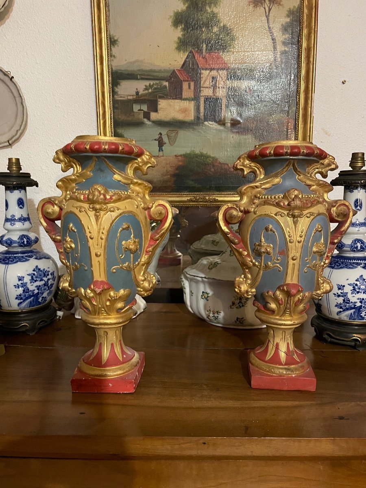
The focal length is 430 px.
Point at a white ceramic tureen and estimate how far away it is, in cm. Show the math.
Position in the image: (217, 292)
Edges: (195, 264), (246, 328)
Apparent span = √((246 - 195)² + (328 - 264)²) = 82 px
Real span ≈ 17.2 cm
Distance from the camera = focal length · real span / apparent span = 430 · 17.2 / 82 = 90.2 cm
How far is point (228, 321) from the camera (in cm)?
91.1
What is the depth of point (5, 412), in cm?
65.6
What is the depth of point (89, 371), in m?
0.715
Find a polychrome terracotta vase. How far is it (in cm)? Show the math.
Position in the image: (106, 249)
Edges: (102, 137), (110, 391)
Apparent span = √((110 - 102)² + (391 - 137)²) = 254 px
Real span ≈ 39.9 cm
Distance from the camera = focal length · real span / apparent span = 430 · 39.9 / 254 = 67.5 cm
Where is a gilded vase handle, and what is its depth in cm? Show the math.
Position in the image: (49, 222)
Edges: (45, 198), (63, 264)
Apparent span = √((63 - 45)² + (264 - 198)²) = 68 px
Real span ≈ 11.0 cm
Distance from the camera = focal length · real span / apparent span = 430 · 11.0 / 68 = 69.6 cm
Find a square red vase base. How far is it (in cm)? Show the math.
Position in the image: (107, 382)
Edges: (71, 387), (140, 375)
Apparent span = √((140 - 71)² + (387 - 375)²) = 70 px
Real span ≈ 11.3 cm
Distance from the camera = focal length · real span / apparent span = 430 · 11.3 / 70 = 69.4 cm
